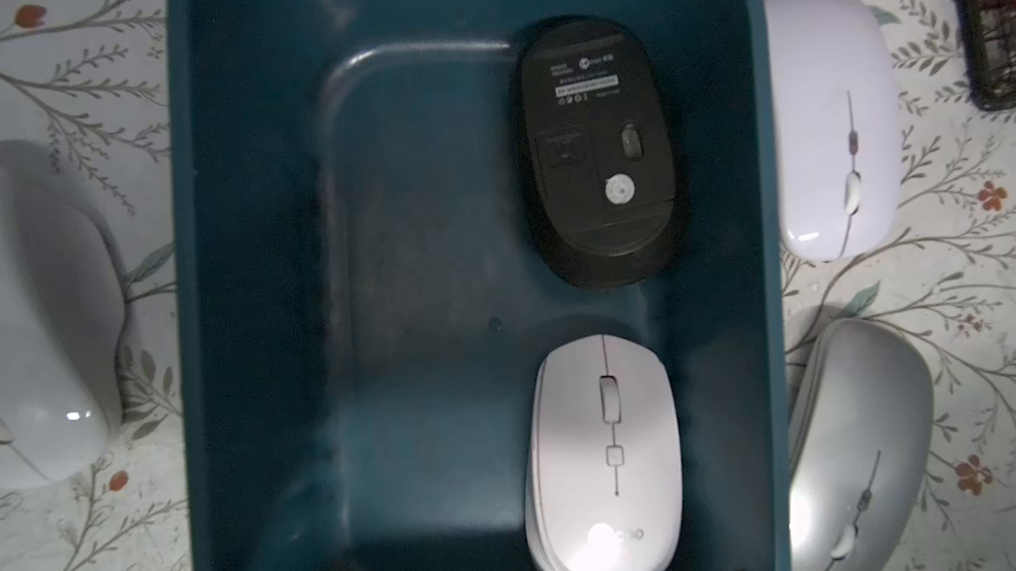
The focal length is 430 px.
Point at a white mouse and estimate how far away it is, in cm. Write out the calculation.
Location: (602, 511)
Opposite edges: (528, 467), (681, 471)
Size in pixels = √((681 - 528)² + (471 - 467)²) = 153 px
True size ≈ 5.6 cm
Depth = focal length × true size / size in pixels = 430 × 5.6 / 153 = 15.7 cm
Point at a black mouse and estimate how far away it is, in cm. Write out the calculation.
Location: (594, 130)
Opposite edges: (523, 162), (670, 140)
Size in pixels = √((670 - 523)² + (162 - 140)²) = 149 px
True size ≈ 5.2 cm
Depth = focal length × true size / size in pixels = 430 × 5.2 / 149 = 15.0 cm
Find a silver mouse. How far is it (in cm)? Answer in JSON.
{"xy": [862, 415], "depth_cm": 17.4}
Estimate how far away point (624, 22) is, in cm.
15.6
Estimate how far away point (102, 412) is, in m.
0.154
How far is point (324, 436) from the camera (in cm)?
16.7
